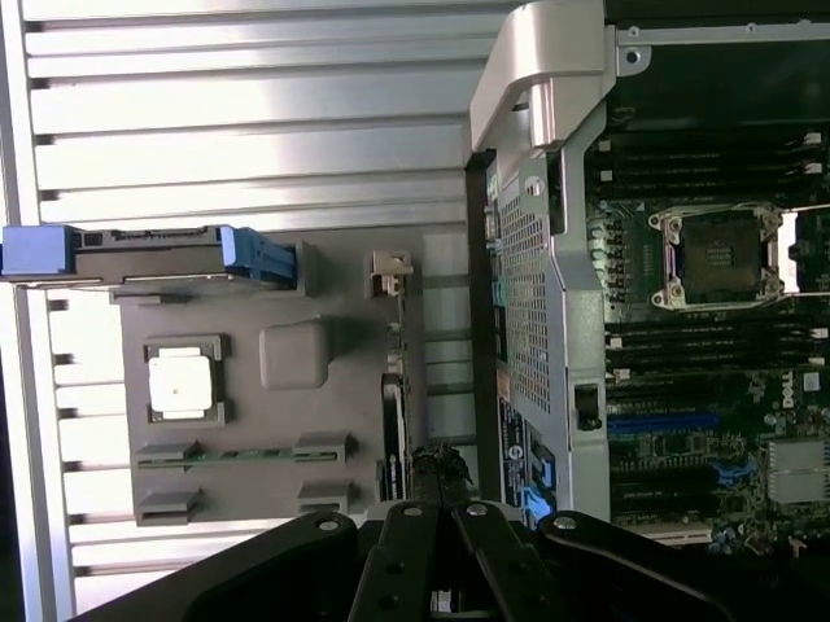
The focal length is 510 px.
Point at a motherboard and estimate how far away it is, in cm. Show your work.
Position in the image: (707, 232)
Opposite edges: (707, 132), (707, 550)
Apparent span = 550 − 132 = 418 px
Actual span ≈ 30.0 cm
Distance from the camera = focal length × actual span ÷ apparent span = 510 × 30.0 ÷ 418 = 36.6 cm
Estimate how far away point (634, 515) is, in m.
0.37
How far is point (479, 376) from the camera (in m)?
0.36
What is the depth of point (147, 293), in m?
0.32
